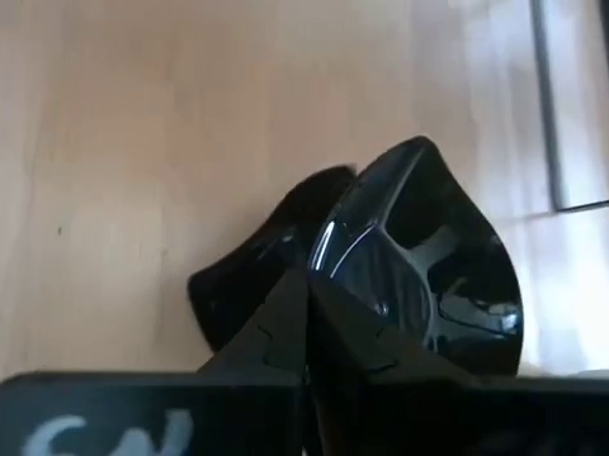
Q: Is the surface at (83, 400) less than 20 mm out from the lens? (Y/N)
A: N
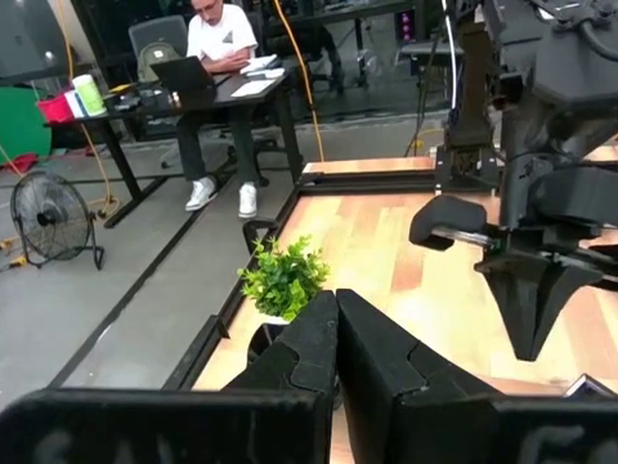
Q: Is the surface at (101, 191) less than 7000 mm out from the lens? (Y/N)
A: Y
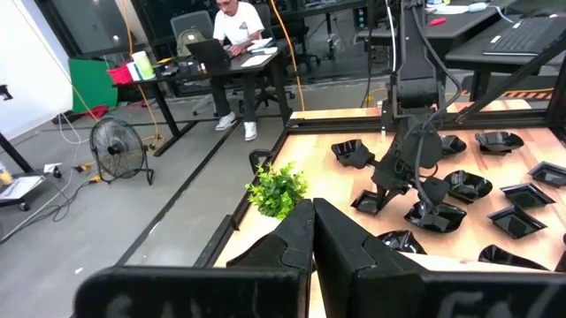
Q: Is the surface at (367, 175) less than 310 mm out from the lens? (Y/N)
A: N
